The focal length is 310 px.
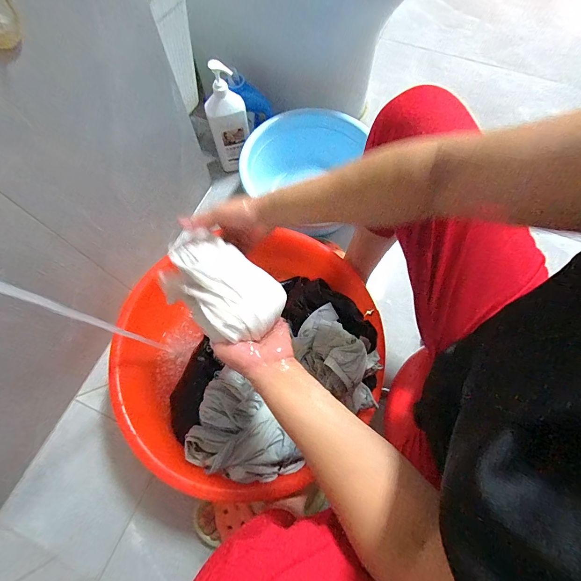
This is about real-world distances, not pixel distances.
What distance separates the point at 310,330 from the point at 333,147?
1.850 feet

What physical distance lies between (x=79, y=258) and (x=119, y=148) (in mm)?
223

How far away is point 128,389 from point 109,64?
562 millimetres

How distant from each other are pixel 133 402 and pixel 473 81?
4.943 feet

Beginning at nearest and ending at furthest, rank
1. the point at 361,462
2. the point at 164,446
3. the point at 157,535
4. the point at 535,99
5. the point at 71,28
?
1. the point at 361,462
2. the point at 71,28
3. the point at 164,446
4. the point at 157,535
5. the point at 535,99

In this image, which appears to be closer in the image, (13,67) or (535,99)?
(13,67)

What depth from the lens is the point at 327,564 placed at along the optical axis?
275 mm

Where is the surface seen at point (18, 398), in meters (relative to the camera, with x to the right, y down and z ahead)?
(-0.491, 0.195, 0.568)

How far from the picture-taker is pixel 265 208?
41.9 cm

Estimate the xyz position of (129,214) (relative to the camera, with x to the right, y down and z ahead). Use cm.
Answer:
(-34.5, -16.4, 67.3)

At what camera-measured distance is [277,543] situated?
29.5 centimetres

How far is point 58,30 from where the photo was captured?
17.03 inches

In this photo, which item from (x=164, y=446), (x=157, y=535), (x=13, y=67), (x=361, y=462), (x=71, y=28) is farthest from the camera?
(x=157, y=535)

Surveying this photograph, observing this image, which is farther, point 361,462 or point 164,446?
point 164,446

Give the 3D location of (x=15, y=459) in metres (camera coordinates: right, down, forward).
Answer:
(-0.541, 0.333, 0.619)

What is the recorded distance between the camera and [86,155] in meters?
0.54

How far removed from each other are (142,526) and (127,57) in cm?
87.1

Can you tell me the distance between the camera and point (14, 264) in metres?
0.48

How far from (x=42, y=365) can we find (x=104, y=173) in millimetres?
369

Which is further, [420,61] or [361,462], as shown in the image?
[420,61]

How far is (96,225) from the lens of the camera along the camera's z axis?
0.60 metres

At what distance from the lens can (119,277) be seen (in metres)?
0.71

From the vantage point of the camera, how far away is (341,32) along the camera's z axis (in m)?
0.78
